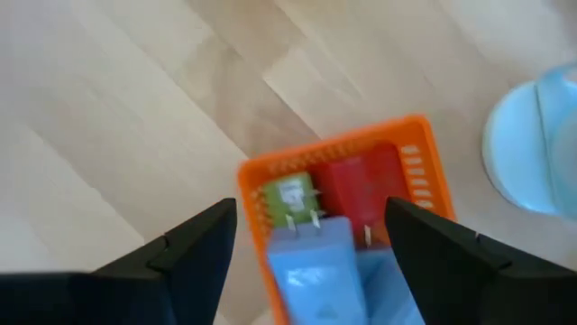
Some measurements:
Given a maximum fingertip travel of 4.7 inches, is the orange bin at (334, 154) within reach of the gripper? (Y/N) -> Y.
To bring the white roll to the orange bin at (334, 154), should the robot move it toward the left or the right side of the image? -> Left.
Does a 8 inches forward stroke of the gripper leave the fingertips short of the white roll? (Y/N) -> N.
